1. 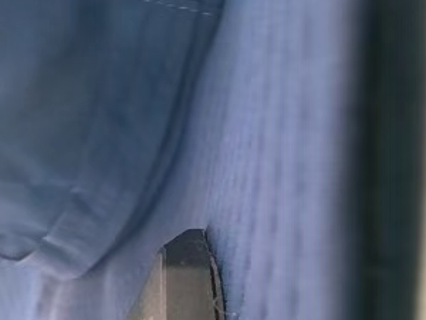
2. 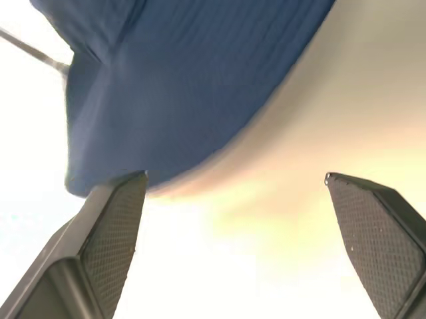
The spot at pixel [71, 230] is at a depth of 6.2cm.
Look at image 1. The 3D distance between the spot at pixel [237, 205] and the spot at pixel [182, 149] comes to 4.7cm.
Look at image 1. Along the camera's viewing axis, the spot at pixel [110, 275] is 14.7cm out.
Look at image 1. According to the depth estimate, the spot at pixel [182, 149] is 12.9cm from the camera.
